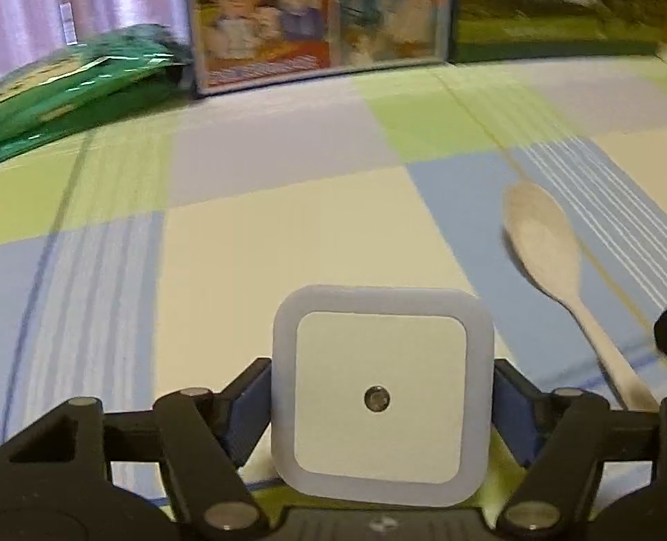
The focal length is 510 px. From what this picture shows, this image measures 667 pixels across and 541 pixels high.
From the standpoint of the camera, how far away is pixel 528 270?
0.233 metres

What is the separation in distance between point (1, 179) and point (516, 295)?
355 millimetres

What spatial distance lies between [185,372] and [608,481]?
0.559 feet

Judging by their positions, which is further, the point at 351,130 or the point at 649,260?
the point at 351,130

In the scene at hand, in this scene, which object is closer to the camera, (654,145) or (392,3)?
(654,145)

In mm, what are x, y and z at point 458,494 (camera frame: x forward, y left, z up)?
(127, -32, -61)

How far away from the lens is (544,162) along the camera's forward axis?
0.309 meters

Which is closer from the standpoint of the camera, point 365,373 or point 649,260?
point 365,373

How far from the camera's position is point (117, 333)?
0.222 meters

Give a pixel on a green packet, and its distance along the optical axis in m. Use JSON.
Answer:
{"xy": [63, 99], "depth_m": 0.343}

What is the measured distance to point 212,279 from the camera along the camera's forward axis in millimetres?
246

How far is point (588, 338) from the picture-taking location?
0.207m

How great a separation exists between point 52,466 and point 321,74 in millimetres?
392

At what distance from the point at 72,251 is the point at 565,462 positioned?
0.270 m

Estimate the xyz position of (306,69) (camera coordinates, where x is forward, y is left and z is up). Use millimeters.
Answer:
(401, 24, 164)

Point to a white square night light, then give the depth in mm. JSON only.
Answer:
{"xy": [380, 388], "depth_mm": 137}

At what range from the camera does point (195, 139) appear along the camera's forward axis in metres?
0.345

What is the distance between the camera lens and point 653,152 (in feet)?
1.041

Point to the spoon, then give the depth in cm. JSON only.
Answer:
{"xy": [554, 257], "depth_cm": 23.5}

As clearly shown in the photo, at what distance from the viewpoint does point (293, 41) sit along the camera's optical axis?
0.381 m
